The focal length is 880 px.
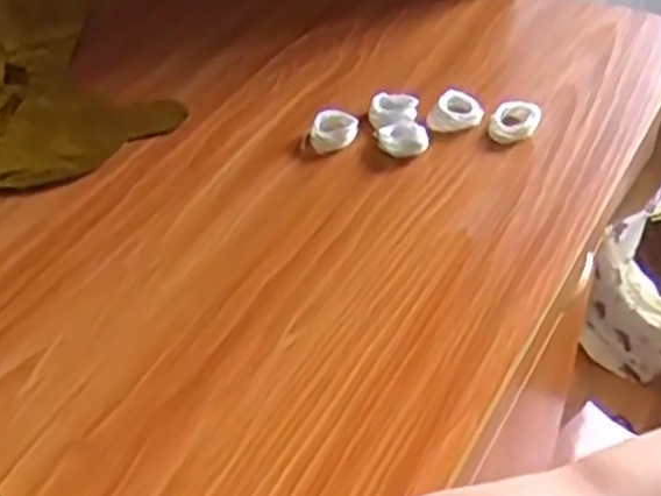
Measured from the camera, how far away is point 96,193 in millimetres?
503

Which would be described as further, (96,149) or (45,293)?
(96,149)

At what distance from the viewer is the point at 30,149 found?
0.53 m

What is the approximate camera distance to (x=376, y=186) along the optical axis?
499 millimetres

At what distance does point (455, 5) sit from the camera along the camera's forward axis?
0.66 meters

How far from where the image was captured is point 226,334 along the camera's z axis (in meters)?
0.42

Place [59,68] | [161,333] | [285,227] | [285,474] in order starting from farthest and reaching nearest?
[59,68], [285,227], [161,333], [285,474]

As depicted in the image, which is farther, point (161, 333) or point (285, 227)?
point (285, 227)

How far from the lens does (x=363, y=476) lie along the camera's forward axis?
359 mm

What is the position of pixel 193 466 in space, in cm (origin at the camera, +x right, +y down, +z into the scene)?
(-5.7, 9.1, 36.6)

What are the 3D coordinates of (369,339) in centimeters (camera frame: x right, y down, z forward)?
(1.8, 4.2, 40.7)

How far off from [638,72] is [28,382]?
16.65 inches

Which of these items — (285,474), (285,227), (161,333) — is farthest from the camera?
(285,227)

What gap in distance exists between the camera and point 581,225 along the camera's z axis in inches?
19.45

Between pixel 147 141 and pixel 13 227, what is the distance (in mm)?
98

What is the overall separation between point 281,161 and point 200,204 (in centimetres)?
5.8

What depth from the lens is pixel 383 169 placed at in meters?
0.51

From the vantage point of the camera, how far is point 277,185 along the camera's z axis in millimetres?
501

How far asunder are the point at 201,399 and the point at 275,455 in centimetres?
4.5

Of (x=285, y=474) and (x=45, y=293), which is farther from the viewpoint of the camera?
(x=45, y=293)

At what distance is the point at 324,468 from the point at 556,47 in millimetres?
387

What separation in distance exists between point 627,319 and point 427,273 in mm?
941

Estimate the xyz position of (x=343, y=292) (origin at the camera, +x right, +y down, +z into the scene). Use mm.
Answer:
(7, 22, 432)
